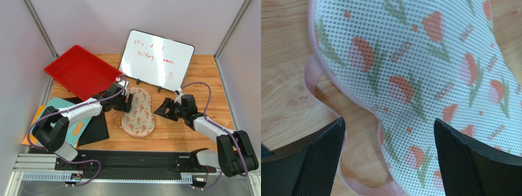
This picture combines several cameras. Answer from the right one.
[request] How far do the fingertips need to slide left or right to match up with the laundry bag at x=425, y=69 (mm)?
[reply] 36 millimetres right
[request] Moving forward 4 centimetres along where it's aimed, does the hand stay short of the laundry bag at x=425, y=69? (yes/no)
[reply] yes
